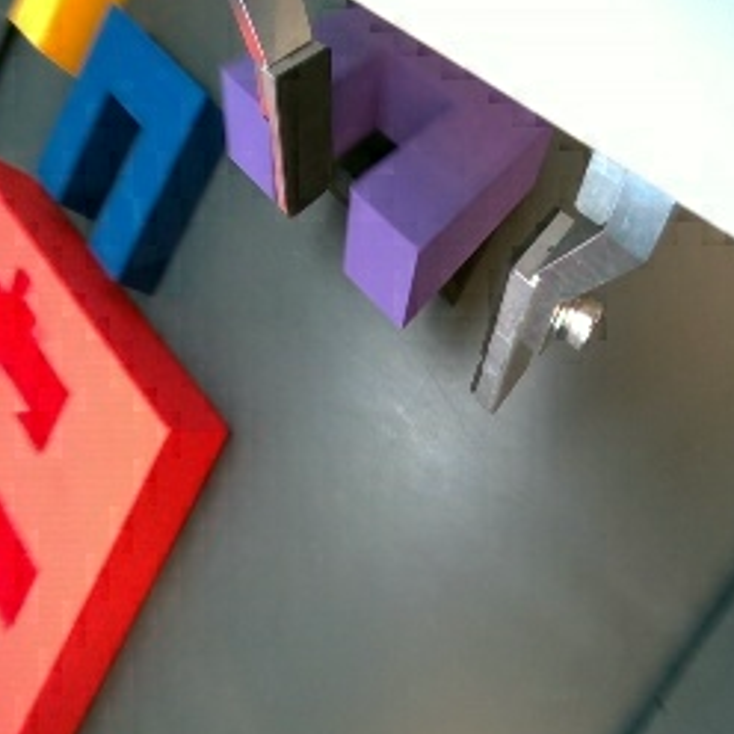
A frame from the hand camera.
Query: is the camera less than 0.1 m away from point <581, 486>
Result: No
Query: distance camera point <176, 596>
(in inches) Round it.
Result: Approx. 11 in
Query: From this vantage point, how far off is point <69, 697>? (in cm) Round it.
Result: Approx. 27 cm
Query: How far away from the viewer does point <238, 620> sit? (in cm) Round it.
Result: Approx. 27 cm
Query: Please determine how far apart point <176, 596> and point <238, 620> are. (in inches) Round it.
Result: Approx. 2 in
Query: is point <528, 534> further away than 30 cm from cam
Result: No
